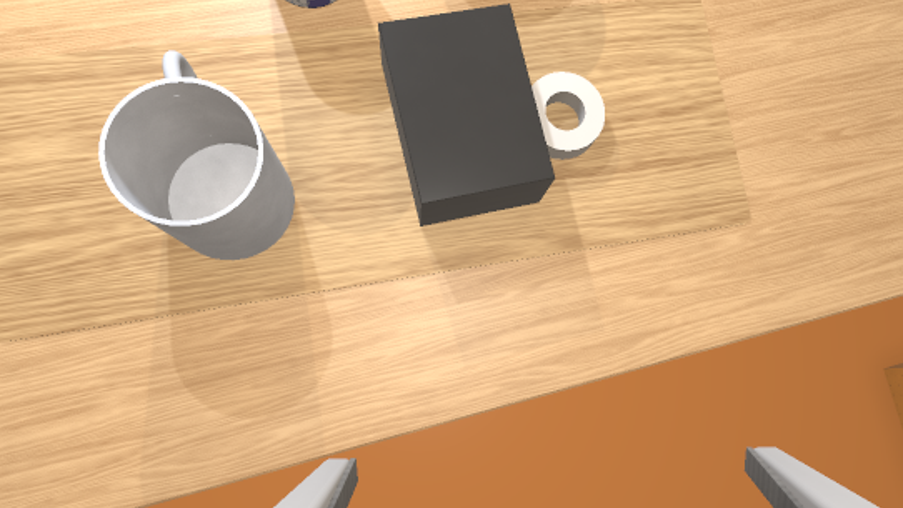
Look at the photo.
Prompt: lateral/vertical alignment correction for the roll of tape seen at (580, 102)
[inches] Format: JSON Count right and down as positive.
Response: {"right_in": 2.2, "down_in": -3.9}

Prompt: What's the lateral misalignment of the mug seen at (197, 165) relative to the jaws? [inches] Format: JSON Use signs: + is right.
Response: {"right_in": -9.0}

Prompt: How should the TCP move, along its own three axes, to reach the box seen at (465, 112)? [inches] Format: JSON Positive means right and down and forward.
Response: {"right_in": -1.2, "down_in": -3.5, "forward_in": 12.9}

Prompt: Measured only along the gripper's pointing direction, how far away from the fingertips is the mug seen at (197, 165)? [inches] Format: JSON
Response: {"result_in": 13.6}

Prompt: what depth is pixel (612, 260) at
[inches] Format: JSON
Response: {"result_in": 19.1}

